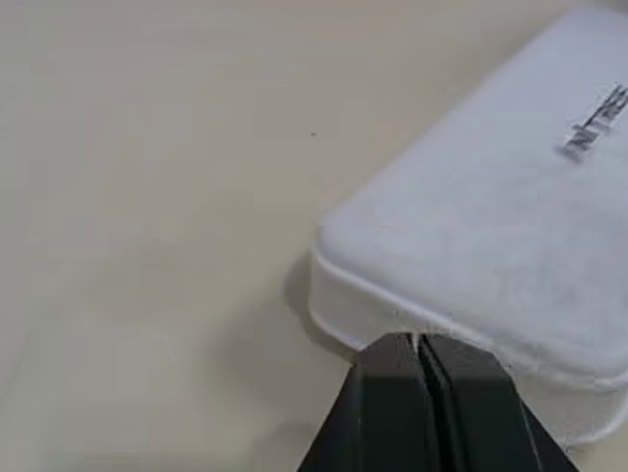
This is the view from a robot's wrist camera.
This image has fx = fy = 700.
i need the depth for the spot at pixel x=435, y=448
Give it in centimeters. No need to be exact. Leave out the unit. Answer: 6
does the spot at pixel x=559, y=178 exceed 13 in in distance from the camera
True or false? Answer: false
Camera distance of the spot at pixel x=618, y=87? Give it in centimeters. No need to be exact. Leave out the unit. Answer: 19
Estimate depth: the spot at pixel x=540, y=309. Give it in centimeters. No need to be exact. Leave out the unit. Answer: 12
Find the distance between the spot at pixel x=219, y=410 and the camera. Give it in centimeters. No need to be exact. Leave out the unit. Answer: 14
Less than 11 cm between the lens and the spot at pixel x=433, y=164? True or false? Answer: false
